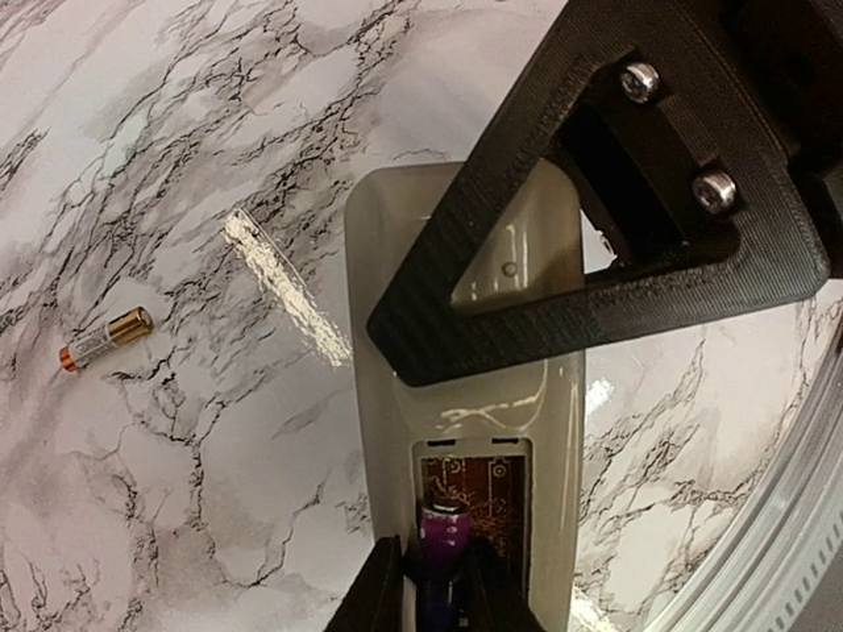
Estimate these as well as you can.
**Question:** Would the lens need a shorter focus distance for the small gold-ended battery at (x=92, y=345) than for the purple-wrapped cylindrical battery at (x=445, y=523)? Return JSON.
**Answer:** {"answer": "no"}

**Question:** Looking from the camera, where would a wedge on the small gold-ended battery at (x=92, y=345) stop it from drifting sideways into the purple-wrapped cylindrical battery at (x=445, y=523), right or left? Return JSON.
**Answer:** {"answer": "right"}

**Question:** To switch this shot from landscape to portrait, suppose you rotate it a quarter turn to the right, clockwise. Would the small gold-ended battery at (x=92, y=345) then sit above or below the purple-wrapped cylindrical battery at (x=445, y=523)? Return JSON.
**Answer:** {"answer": "above"}

